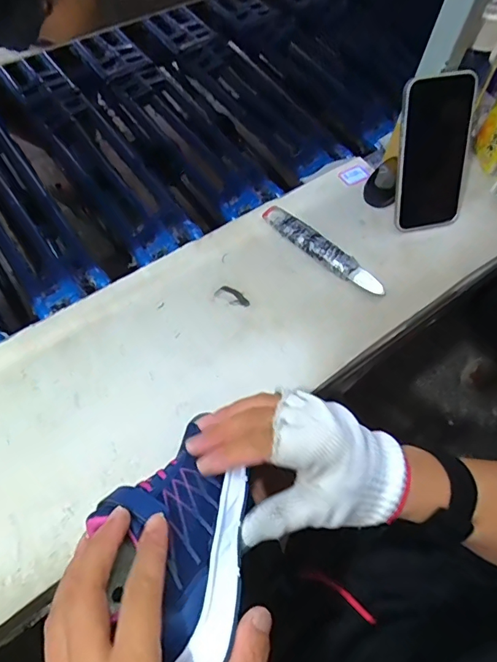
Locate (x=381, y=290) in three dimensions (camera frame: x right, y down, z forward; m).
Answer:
(0.145, -0.045, 0.501)

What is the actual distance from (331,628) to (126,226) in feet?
1.720

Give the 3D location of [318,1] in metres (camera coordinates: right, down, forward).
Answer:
(0.142, -0.671, 0.932)

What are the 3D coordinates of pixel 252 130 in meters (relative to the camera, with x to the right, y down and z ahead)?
(0.007, -0.336, 0.768)

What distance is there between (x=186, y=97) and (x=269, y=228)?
0.356 metres

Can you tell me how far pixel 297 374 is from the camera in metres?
0.461

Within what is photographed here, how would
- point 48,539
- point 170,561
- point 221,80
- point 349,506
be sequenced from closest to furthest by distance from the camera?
point 170,561, point 349,506, point 48,539, point 221,80

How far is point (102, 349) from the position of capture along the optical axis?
45.9 centimetres

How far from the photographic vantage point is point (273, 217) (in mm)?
540

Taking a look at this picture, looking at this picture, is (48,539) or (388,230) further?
(388,230)

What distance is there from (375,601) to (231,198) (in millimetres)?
524

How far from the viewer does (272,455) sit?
0.312 m

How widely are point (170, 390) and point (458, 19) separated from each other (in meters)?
0.451

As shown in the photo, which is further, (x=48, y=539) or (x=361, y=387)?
(x=361, y=387)

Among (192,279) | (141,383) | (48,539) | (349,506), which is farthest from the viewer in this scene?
(192,279)

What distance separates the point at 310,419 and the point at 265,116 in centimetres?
60.0

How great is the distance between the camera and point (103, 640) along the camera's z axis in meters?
0.238

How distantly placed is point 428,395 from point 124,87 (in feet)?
3.325

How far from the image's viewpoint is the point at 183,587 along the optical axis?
0.267 meters

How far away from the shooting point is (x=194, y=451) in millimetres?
337

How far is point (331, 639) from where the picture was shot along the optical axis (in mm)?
432

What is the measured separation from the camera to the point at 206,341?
47.4 centimetres

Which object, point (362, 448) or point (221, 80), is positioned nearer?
point (362, 448)
